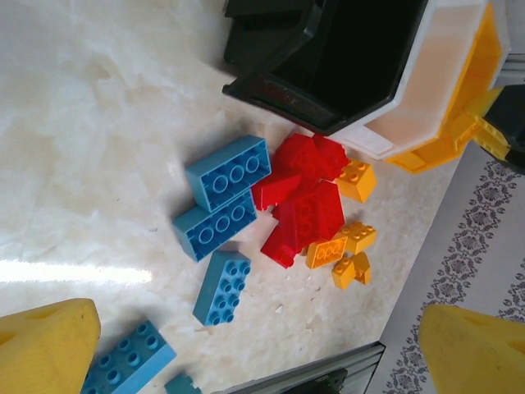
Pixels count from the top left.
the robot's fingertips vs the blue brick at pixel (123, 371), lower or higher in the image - Higher.
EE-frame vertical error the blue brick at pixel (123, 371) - Down 137 mm.
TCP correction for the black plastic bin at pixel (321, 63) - Right 55 mm / up 55 mm.
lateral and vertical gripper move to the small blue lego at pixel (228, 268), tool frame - Left 26 mm / down 100 mm.
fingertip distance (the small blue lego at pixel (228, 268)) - 182 mm.
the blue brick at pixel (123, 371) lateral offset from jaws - Left 96 mm.
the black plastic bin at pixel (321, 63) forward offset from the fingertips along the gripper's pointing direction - 242 mm.
